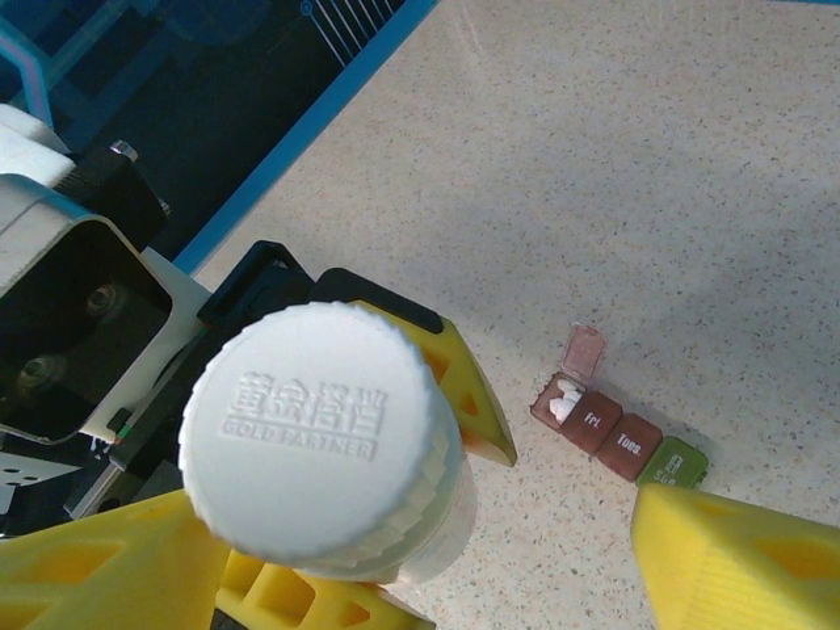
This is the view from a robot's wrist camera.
the pill strip less than 40 centimeters from the end effector fingertips
Write 1 for yes and 0 for no. Answer: 1
Checking: how far is the ribbed cap from my camera right now? Answer: Close to 8 centimeters.
How should I move — left/right, up/down — so the gripper aims at the ribbed cap? Answer: Approximately 2 centimeters to the left and 2 centimeters up.
